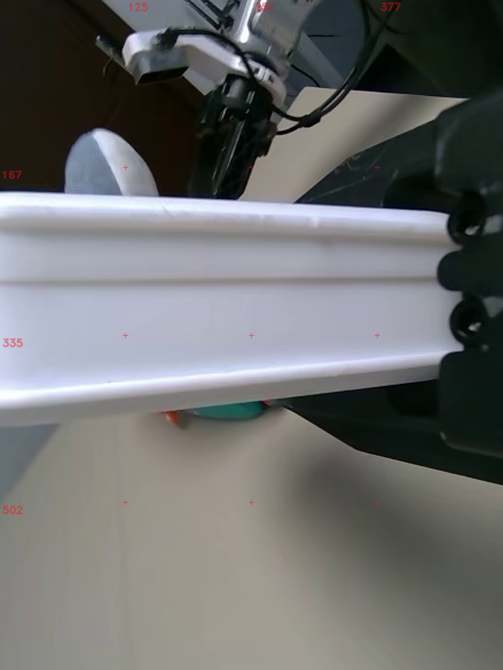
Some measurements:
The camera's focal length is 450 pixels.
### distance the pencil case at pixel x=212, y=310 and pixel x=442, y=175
approximately 1.4 inches

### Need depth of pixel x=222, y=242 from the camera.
approximately 2.4 inches

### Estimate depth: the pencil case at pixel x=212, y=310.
approximately 2.4 inches

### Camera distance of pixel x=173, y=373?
approximately 2.3 inches

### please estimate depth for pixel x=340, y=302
approximately 2.6 inches

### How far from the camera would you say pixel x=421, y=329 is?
approximately 2.7 inches

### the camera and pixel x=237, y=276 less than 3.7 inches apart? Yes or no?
yes

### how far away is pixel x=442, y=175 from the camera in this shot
approximately 2.4 inches

